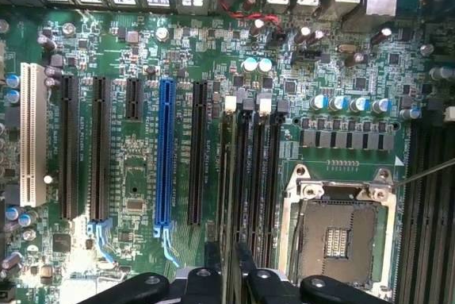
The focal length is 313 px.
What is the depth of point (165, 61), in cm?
19.5
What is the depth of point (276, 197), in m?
0.20
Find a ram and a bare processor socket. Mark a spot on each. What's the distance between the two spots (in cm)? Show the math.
Ram: pixel (227, 209), depth ≈ 20.2 cm
Bare processor socket: pixel (341, 237), depth ≈ 20.6 cm
Offset in the image plane ≈ 7.9 cm
Depth offset = 20.6 − 20.2 = 0.4 cm
Straight-line distance = √(offset in the image plane² + depth offset²) = √(7.9² + 0.4²) = 7.9 cm
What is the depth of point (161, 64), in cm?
19.6
